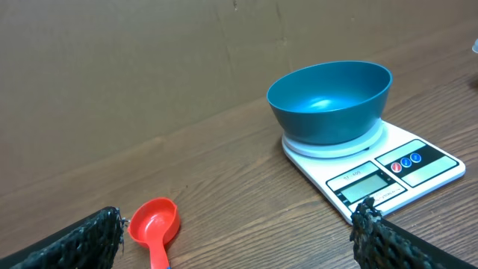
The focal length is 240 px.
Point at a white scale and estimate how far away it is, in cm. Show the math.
Position in the image: (387, 167)
Edge pixels: (310, 180), (456, 157)
Apparent span = √((456 − 310)² + (180 − 157)²) = 148 px
Physical span ≈ 16.9 cm
Distance from the camera = focal length × physical span / apparent span = 240 × 16.9 / 148 = 27.4 cm
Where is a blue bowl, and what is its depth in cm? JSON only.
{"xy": [327, 99], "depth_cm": 41.9}
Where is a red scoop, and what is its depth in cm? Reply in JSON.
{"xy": [153, 228], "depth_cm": 32.7}
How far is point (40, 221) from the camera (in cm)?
43.3
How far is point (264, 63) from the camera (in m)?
0.61
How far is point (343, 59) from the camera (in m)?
0.66
